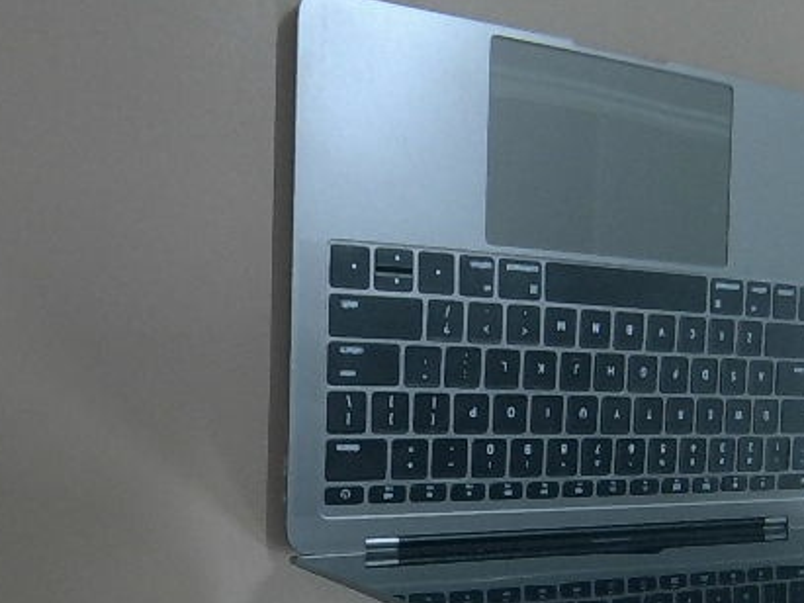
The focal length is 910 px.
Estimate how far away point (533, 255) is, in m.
0.381
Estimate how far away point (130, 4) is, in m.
0.317
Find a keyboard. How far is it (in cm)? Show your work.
Position in the image: (493, 376)
Edge pixels: (570, 502), (576, 263)
Size in the image = sqrt((576 - 570)**2 + (502 - 263)**2) = 239 px
Real size ~ 10.3 cm
Depth = focal length * real size / size in the image = 910 * 10.3 / 239 = 39.2 cm
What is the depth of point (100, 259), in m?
0.318
